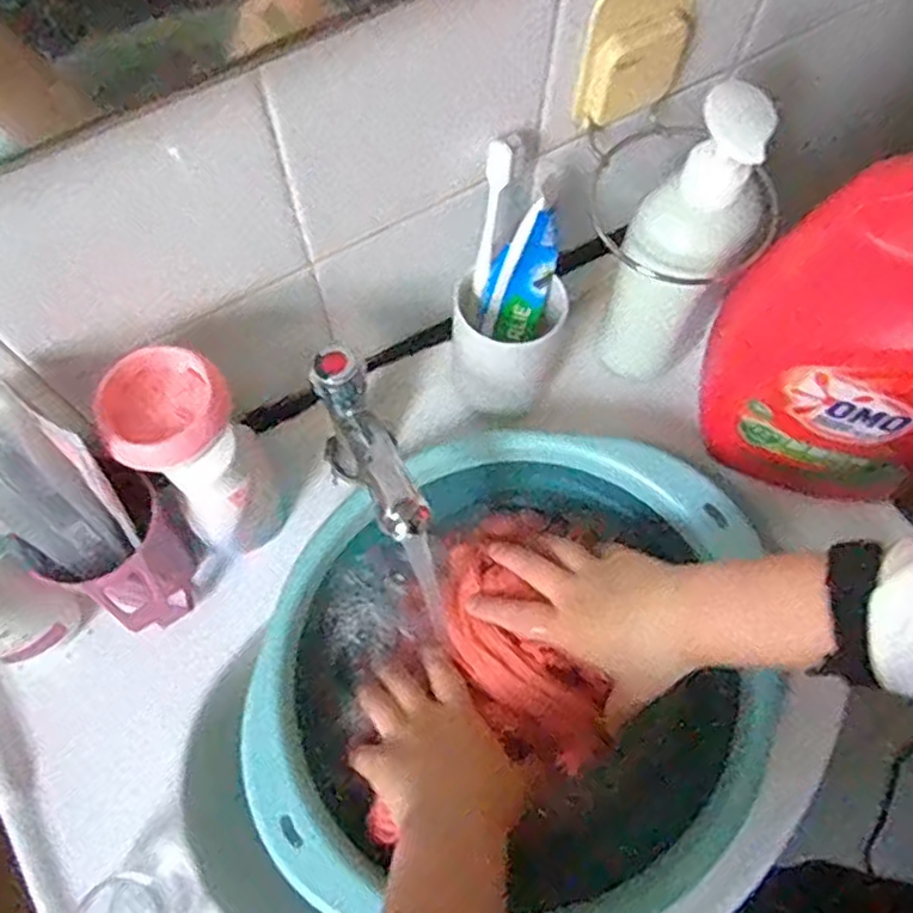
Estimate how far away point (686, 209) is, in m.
0.442
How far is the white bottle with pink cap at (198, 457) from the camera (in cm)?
44.0
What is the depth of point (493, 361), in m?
0.468
